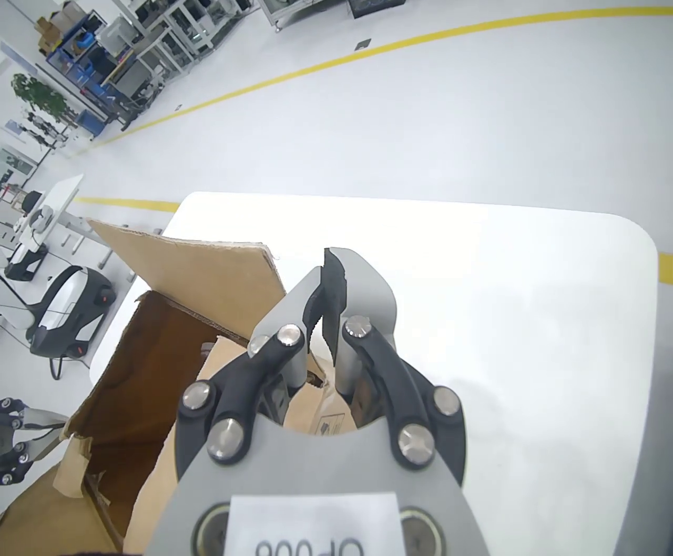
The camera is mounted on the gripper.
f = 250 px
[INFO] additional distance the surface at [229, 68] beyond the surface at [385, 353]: 297.3 centimetres
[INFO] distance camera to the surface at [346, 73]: 178.3 centimetres
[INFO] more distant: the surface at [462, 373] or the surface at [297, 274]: the surface at [297, 274]
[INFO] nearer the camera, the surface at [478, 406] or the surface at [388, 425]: the surface at [388, 425]
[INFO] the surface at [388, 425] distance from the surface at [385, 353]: 2.1 centimetres
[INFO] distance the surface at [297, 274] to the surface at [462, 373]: 29.1 centimetres
